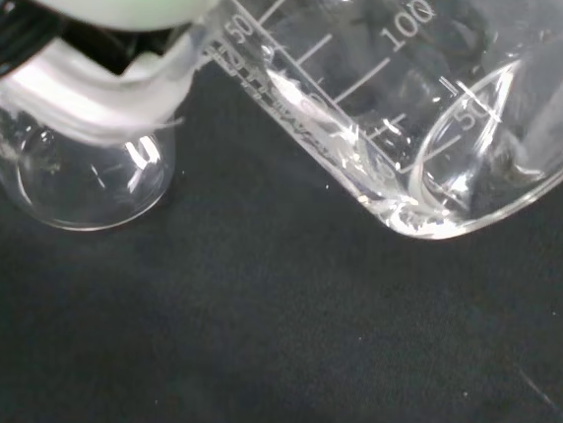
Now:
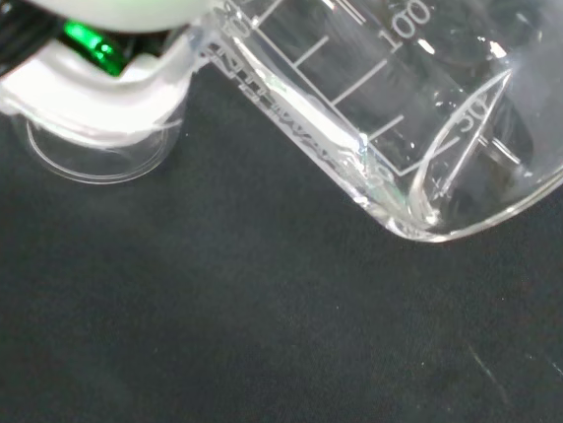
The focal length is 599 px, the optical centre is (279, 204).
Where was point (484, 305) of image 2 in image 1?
[532, 321]
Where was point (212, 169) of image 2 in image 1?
[211, 202]
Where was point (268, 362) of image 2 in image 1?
[284, 406]
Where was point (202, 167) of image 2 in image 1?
[200, 201]
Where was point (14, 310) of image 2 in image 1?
[3, 370]
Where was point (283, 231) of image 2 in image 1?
[293, 260]
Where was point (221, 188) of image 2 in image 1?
[222, 222]
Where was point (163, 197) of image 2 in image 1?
[160, 237]
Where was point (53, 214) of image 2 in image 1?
[44, 265]
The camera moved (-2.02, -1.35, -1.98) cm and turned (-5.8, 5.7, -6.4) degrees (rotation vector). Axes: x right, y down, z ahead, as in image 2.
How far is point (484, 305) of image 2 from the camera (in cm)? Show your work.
Match in image 1: (532, 321)
Lens distortion: small
Corrected for the turn = (532, 321) rotated by (5.8, -5.7, 6.4) degrees = (451, 279)
Shift in x = 451 - 484 = -33 px
Pixels from centre = 451 - 279 = 172 px
Depth = (focal length * move right - pixels from centre * move ahead) / shift = (599 * (-2.02) - 172 * (-1.98)) / (-33) = (-1209.98 - (-340.56)) / (-33) = -869.42 / (-33) = 26.3 cm
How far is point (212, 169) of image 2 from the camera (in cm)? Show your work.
Match in image 1: (211, 202)
Lens distortion: small
Corrected for the turn = (211, 202) rotated by (5.8, -5.7, 6.4) degrees = (153, 130)
Shift in x = 153 - 212 = -59 px
Pixels from centre = 153 - 279 = -126 px
Depth = (focal length * move right - pixels from centre * move ahead) / shift = (599 * (-2.02) - (-126) * (-1.98)) / (-59) = (-1209.98 - 249.48) / (-59) = -1459.46 / (-59) = 24.7 cm
